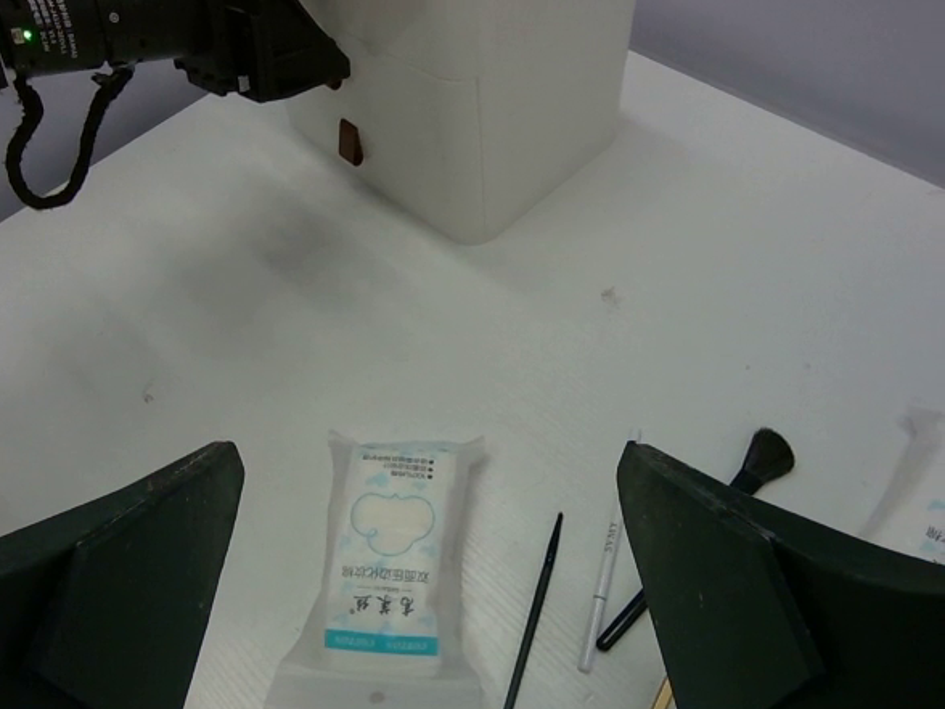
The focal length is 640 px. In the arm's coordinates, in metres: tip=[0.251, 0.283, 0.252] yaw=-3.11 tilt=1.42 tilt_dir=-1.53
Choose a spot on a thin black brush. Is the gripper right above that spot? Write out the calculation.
Thin black brush: at (527, 627)
Where the gripper would land: (476, 639)
Offset right in the picture ≈ 0.029 m
Offset up in the picture ≈ 0.005 m
Picture right, in the arm's axes = (cos(yaw), sin(yaw)) = (cos(-3.11), sin(-3.11)) = (-1.000, -0.032)
Picture up, in the arm's axes = (-sin(yaw), cos(yaw)) = (0.032, -1.000)
Move = offset right · picture right + offset up · picture up = 0.029 · (-1.000, -0.032) + 0.005 · (0.032, -1.000) = (-0.029, -0.006) m
Target = tip + move = (0.251, 0.283) + (-0.029, -0.006) = (0.222, 0.277) m
Length of the move = √((-0.029)² + (-0.006)²) = 0.030 m
Lined up (within 0.02 m)? 0.030 ≥ 0.02, so no
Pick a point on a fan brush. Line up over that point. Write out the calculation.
Fan brush: at (759, 457)
Where the gripper would land: (476, 639)
Offset right in the picture ≈ 0.180 m
Offset up in the picture ≈ 0.100 m
Picture right, in the arm's axes = (cos(yaw), sin(yaw)) = (cos(-3.11), sin(-3.11)) = (-1.000, -0.032)
Picture up, in the arm's axes = (-sin(yaw), cos(yaw)) = (0.032, -1.000)
Move = offset right · picture right + offset up · picture up = 0.180 · (-1.000, -0.032) + 0.100 · (0.032, -1.000) = (-0.177, -0.106) m
Target = tip + move = (0.251, 0.283) + (-0.177, -0.106) = (0.074, 0.177) m
Length of the move = √((-0.177)² + (-0.106)²) = 0.206 m
Lined up before the move (within 0.02 m)? 0.206 ≥ 0.02, so no
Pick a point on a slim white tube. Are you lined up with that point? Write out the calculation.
Slim white tube: at (605, 592)
Where the gripper would land: (476, 639)
Offset right in the picture ≈ 0.075 m
Offset up in the picture ≈ 0.024 m
Picture right, in the arm's axes = (cos(yaw), sin(yaw)) = (cos(-3.11), sin(-3.11)) = (-1.000, -0.032)
Picture up, in the arm's axes = (-sin(yaw), cos(yaw)) = (0.032, -1.000)
Move = offset right · picture right + offset up · picture up = 0.075 · (-1.000, -0.032) + 0.024 · (0.032, -1.000) = (-0.074, -0.026) m
Target = tip + move = (0.251, 0.283) + (-0.074, -0.026) = (0.177, 0.257) m
Length of the move = √((-0.074)² + (-0.026)²) = 0.078 m
Lined up (within 0.02 m)? 0.078 ≥ 0.02, so no
